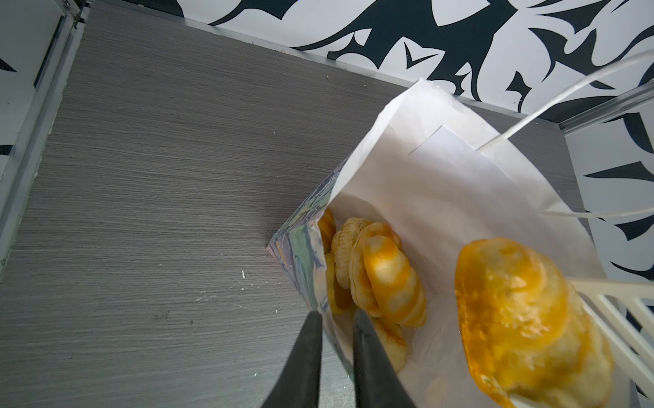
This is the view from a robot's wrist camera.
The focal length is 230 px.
Q: Should the hand be moved left or right to match up with the bread at column 396, row 285?
[A] left [B] right
A: B
Q: Depth reading at the bread at column 396, row 285?
[A] 4.9 inches [B] 8.2 inches
A: B
